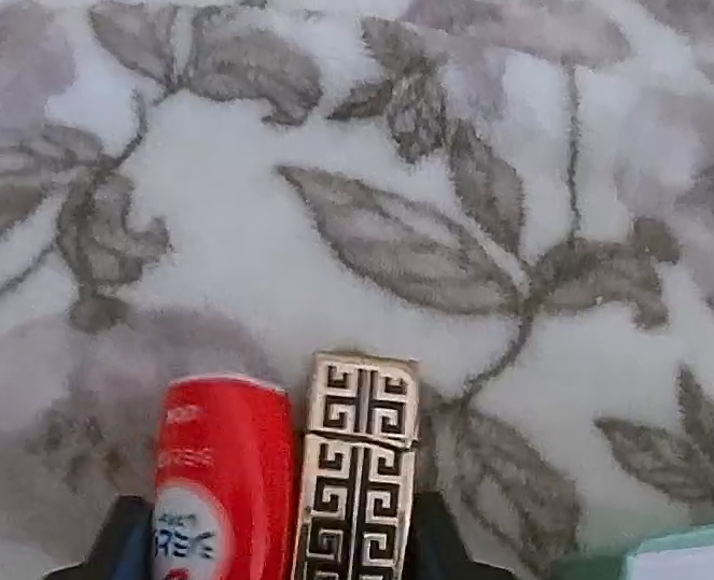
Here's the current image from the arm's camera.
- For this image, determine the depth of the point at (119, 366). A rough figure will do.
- Roughly 132 millimeters from the viewpoint.
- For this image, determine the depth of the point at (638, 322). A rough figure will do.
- Roughly 142 millimeters from the viewpoint.
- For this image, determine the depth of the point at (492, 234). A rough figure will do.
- Roughly 150 millimeters from the viewpoint.
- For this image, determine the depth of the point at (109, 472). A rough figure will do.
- Roughly 122 millimeters from the viewpoint.
